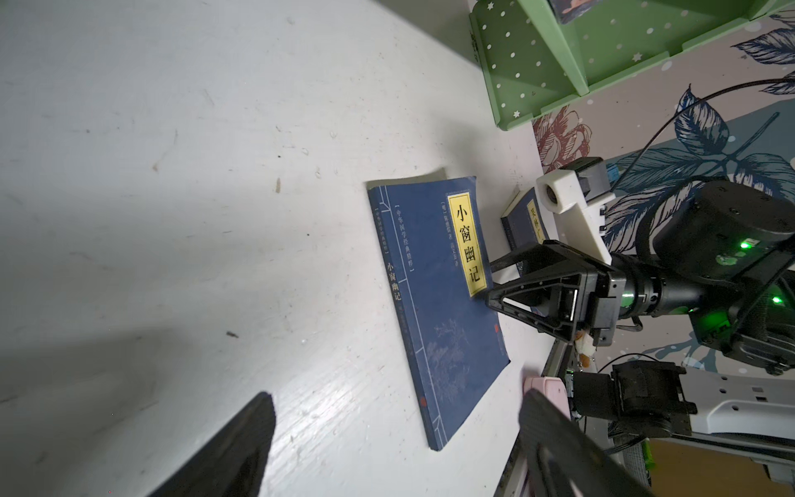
Hey, if the robot just pushed the gripper straight forward, would it end up within 4.8 centimeters of the book at (426,218)? Write 1 for yes and 0 for no.
Answer:
1
If a person nudged the yellow label at (459,202) into line with the gripper, toward which side of the image would they nudge it?
Answer:
Left.
i'm wondering: would 40 centimeters forward leave the fingertips short of the yellow label at (459,202)? Write 1 for yes and 0 for no.
Answer:
0
